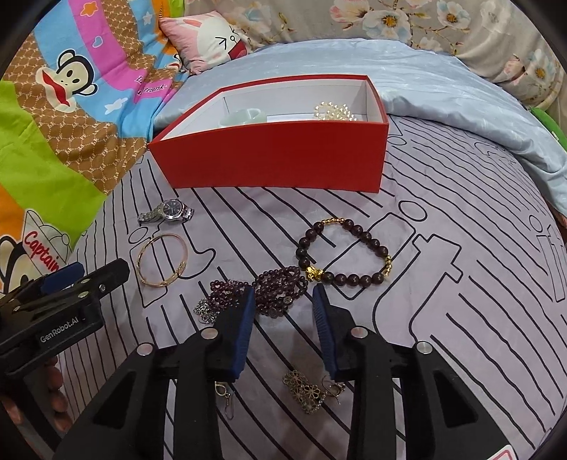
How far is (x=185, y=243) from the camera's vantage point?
0.590ft

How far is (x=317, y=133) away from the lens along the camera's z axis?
144 millimetres

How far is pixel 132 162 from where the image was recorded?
13.86 inches

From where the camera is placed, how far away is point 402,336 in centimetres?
10.9

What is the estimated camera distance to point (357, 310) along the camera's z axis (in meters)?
0.125

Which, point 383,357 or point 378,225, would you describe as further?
point 378,225

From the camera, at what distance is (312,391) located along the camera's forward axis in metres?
0.101

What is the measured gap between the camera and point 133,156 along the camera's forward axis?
0.352 m

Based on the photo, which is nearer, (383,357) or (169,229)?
(383,357)

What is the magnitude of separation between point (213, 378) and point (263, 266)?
9.7 cm

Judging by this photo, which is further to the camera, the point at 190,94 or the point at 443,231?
the point at 190,94

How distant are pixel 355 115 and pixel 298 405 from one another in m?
0.340

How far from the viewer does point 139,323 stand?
0.457ft

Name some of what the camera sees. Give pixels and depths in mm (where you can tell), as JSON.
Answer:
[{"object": "silver watch", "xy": [168, 211], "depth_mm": 192}, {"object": "red box", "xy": [276, 159], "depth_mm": 173}, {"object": "gold bangle", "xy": [162, 260]}, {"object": "purple bead strand", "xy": [273, 290]}, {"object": "pink cushion", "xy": [209, 39]}, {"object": "pearl bracelet", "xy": [335, 111]}]

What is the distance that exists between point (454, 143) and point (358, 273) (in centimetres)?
24.2

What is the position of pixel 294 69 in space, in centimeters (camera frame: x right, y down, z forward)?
(2.3, -38.1, 38.9)

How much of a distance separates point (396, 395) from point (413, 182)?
177mm

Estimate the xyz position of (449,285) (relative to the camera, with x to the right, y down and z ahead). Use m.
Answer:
(0.113, 0.033, 0.118)
